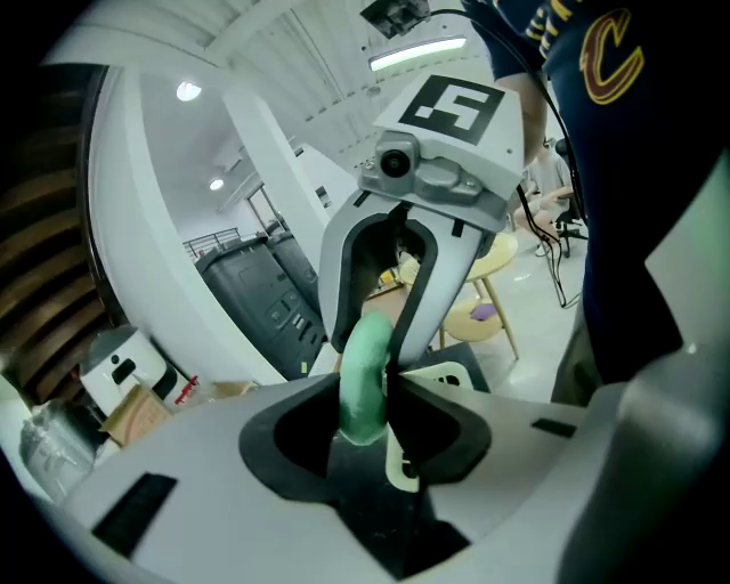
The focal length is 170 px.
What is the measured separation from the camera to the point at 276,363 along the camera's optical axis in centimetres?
87.3

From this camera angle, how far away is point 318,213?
44.47 inches

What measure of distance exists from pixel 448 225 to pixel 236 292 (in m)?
0.988

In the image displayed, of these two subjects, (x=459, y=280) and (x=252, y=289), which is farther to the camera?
(x=252, y=289)

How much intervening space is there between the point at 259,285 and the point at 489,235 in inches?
42.45

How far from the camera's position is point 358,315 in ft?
0.420

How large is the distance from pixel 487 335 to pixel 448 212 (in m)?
0.957

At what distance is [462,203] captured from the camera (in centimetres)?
10.4

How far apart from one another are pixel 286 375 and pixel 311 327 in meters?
0.382

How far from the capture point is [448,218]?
0.357 feet

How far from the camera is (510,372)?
2.507 feet

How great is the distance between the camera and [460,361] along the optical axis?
0.619 ft

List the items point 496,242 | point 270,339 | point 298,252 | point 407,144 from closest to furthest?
1. point 407,144
2. point 496,242
3. point 270,339
4. point 298,252

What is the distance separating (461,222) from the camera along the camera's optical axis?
0.108 meters

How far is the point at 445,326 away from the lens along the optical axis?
102.2 centimetres

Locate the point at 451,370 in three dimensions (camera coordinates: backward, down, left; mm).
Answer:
(-170, 88, -97)

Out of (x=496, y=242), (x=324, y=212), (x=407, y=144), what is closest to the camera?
(x=407, y=144)

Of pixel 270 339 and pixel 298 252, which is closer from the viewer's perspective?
pixel 270 339

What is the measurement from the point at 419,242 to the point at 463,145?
8.0 cm

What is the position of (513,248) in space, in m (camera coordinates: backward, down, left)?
(-0.575, -0.180, -0.627)

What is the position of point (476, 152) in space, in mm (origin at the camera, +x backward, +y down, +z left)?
(-87, -97, -78)

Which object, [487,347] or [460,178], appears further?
[487,347]

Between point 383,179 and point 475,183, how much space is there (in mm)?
66
